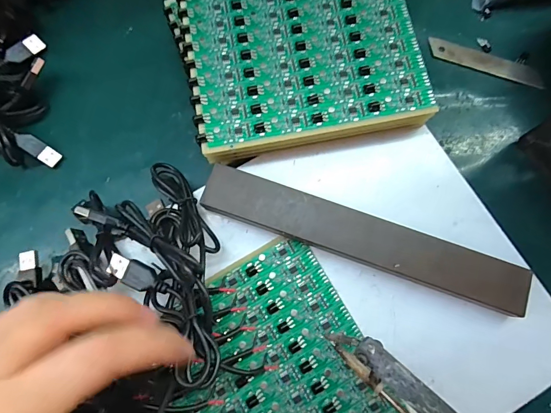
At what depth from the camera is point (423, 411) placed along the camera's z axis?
0.164 m

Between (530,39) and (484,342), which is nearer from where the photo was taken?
(484,342)

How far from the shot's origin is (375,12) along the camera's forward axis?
0.249m

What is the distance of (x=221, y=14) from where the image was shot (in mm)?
254

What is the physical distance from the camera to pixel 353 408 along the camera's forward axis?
0.218 meters

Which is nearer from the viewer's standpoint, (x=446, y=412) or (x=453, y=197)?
(x=446, y=412)

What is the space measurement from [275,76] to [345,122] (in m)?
0.056

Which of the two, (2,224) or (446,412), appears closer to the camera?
(446,412)

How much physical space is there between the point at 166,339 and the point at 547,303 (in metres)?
0.233

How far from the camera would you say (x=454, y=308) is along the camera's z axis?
232 mm

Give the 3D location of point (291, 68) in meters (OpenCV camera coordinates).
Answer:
(0.011, -0.093, 0.244)

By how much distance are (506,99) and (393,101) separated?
0.450 ft

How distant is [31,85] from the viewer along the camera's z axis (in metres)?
0.295

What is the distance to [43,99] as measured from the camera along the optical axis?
30.7cm

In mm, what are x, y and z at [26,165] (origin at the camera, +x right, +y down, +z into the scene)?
(-199, -33, 295)

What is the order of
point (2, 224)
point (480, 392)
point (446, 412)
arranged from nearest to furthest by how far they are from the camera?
point (446, 412), point (480, 392), point (2, 224)

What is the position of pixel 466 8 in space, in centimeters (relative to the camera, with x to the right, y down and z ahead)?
(16.7, -17.3, 31.2)

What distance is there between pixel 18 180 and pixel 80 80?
97 millimetres

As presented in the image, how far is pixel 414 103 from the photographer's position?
0.763 ft

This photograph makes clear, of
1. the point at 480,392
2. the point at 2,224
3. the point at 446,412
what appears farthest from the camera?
the point at 2,224

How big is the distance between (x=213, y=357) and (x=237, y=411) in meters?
0.053

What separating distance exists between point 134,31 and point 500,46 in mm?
319

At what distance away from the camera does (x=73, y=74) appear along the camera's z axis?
31.7 cm
